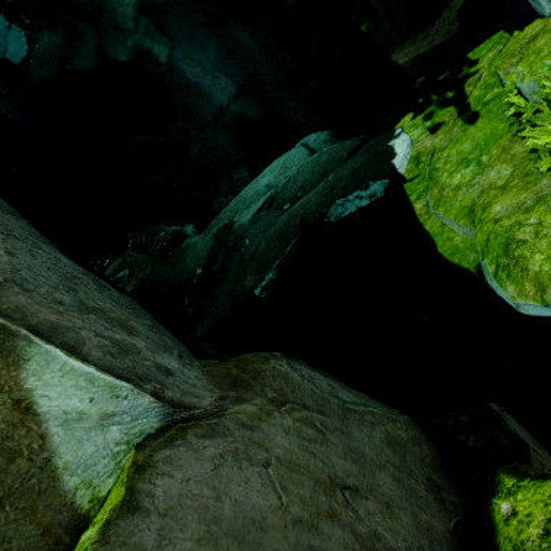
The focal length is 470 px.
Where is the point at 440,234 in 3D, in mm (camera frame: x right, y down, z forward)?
(2266, -570, 6175)

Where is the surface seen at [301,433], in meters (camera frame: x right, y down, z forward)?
(0.15, 0.79, 2.43)

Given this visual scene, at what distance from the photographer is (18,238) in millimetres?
2563

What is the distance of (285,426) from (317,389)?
1.77 ft

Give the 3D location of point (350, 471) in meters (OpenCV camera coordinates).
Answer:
(0.39, 0.98, 2.41)

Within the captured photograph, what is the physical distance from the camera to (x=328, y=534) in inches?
77.3

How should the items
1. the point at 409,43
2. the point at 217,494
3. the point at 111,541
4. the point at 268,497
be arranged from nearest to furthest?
1. the point at 111,541
2. the point at 217,494
3. the point at 268,497
4. the point at 409,43

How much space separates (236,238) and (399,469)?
1098cm

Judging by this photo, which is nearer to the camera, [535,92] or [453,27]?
[535,92]

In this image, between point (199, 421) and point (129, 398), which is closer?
point (129, 398)

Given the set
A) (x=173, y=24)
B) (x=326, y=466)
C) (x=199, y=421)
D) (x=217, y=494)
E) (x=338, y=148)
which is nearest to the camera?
(x=217, y=494)

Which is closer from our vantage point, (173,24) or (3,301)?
(3,301)

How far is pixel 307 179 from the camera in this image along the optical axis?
1235cm

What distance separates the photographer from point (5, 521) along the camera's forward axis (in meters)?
1.74

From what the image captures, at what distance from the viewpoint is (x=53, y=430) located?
73.4 inches

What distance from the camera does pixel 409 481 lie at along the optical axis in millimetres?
2681

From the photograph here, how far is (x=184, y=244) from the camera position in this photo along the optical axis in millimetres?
15501

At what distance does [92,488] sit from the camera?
1.83 meters

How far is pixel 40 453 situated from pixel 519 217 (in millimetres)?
4603

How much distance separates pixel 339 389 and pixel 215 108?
22398 millimetres

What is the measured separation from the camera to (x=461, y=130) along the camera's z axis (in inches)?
276

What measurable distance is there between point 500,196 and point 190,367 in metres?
4.18

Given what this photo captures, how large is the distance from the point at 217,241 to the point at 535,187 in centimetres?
1000
